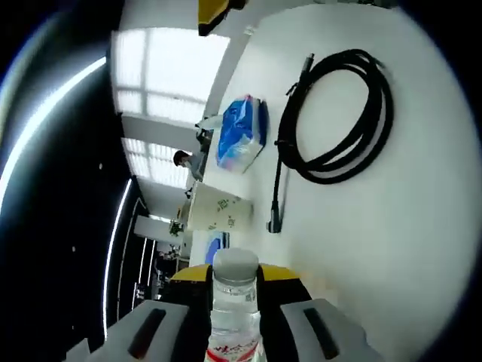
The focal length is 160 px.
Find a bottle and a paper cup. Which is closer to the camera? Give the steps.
Bottle: pixel (236, 311), depth ≈ 10.6 cm
Paper cup: pixel (216, 210), depth ≈ 20.6 cm
Depths: 10.6 < 20.6
Answer: bottle
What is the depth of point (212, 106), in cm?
227.8
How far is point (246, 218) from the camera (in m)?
0.22
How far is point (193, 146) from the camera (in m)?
3.12
